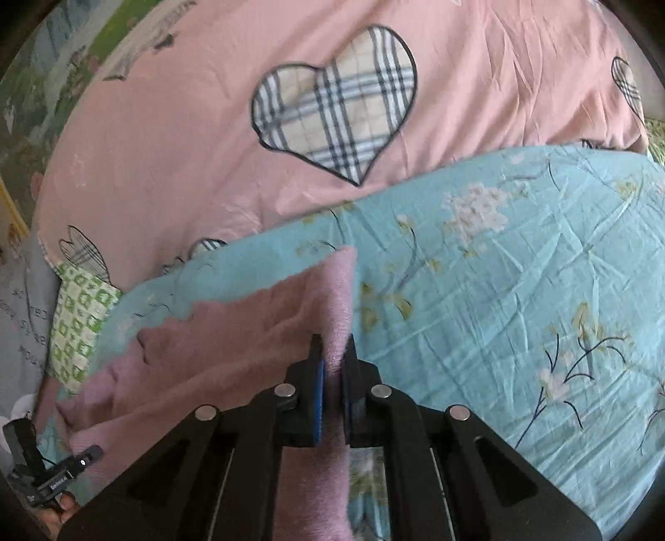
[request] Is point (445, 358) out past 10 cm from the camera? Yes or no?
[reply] Yes
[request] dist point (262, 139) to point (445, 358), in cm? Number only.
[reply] 27.4
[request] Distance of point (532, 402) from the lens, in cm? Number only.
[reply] 10.8
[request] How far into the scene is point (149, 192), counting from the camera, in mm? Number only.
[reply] 270
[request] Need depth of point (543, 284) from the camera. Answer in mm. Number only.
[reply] 139
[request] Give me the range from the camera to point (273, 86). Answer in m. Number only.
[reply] 0.209
